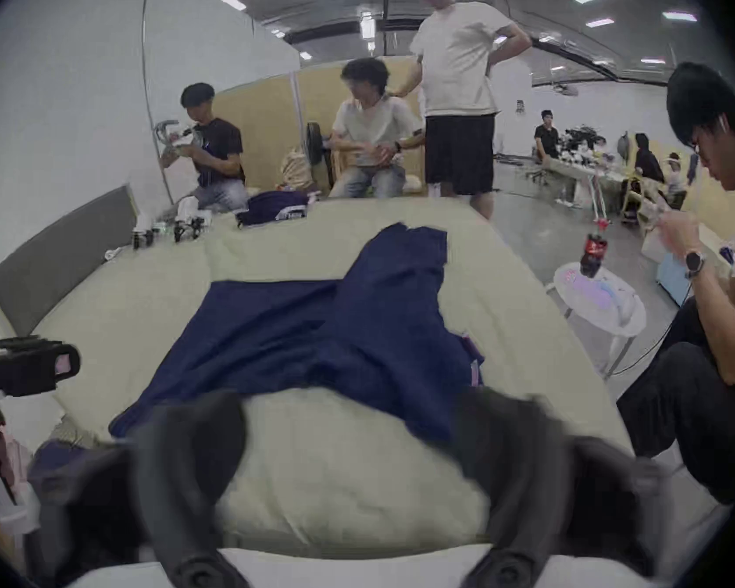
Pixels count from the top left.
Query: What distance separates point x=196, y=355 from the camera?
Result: approx. 14.4 inches
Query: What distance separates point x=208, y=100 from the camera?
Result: approx. 39.1 inches
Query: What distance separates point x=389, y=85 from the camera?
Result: approx. 57.8 inches
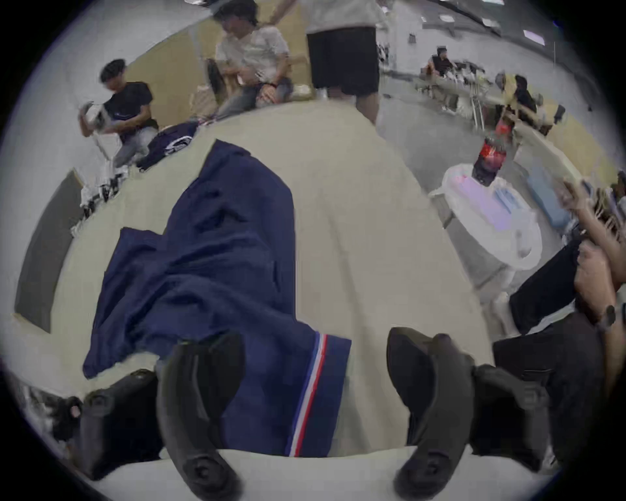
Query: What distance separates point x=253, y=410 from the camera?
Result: approx. 5.5 inches
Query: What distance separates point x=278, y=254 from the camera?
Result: approx. 9.0 inches
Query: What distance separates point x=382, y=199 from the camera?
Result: approx. 10.7 inches
